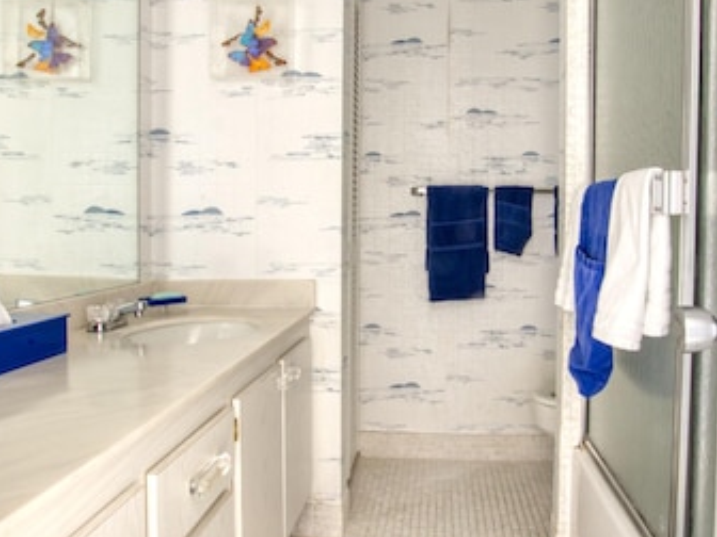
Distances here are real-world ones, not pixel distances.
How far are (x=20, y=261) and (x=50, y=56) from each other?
1.77 feet

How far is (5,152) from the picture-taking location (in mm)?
1406

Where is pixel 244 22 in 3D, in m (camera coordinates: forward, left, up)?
(2.03, 0.39, 0.87)

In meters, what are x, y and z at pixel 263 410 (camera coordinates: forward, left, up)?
(1.54, 0.23, -0.36)

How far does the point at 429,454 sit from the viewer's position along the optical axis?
279 cm

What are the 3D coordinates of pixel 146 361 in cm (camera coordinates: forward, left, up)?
(127, 43, -19)

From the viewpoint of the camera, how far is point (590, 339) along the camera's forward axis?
127 cm

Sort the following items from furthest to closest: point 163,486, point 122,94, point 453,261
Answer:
point 453,261
point 122,94
point 163,486

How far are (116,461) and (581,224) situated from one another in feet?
3.79

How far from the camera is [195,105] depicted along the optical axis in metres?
2.10

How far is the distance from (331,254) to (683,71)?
1.33m

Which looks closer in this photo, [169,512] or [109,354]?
[169,512]

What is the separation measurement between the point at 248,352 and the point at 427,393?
1609mm

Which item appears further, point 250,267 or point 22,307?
point 250,267

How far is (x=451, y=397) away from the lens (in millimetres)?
2791

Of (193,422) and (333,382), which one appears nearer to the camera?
(193,422)

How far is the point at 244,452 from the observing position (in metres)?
1.40

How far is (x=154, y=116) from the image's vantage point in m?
2.12

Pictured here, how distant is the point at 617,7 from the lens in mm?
1435

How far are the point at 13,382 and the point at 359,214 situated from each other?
181 centimetres

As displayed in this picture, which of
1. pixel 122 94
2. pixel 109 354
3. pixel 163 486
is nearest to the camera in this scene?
pixel 163 486

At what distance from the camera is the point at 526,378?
274cm

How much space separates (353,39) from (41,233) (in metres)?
1.38
